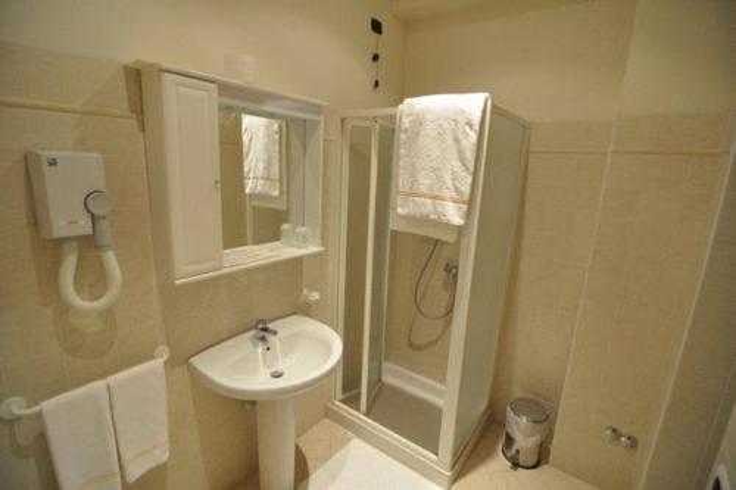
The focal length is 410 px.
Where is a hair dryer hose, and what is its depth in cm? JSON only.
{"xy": [72, 270], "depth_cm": 104.9}
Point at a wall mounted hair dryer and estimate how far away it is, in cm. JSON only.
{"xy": [75, 217], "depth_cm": 102.9}
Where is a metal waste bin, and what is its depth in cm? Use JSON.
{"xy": [524, 433], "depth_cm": 174.0}
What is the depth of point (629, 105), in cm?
144.0
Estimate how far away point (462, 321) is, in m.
1.495
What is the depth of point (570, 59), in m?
1.650
